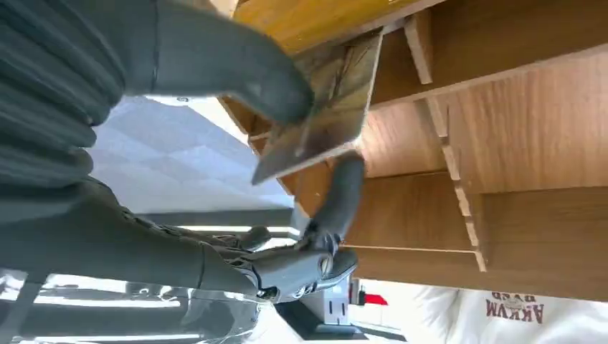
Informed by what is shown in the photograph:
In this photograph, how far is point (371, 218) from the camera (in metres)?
0.23

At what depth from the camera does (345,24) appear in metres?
0.12

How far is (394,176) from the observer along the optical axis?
23.2 centimetres

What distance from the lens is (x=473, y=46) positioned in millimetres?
119

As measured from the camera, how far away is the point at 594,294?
0.16 meters

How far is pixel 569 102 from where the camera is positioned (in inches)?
5.96

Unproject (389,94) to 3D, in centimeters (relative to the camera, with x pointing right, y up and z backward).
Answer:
(3.6, 3.4, -13.3)

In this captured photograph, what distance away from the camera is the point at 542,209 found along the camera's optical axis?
19.0 centimetres

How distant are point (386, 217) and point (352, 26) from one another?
140 millimetres

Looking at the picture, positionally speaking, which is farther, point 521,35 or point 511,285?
point 511,285

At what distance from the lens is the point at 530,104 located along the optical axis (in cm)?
15.8

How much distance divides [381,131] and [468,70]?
3.60 inches

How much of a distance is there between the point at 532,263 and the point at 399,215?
0.08 metres

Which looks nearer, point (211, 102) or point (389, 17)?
point (389, 17)

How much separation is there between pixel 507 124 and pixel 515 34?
0.07 meters

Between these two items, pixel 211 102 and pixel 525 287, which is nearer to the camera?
pixel 525 287

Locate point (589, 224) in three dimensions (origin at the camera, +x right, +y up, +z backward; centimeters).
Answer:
(16.2, -2.9, -17.4)
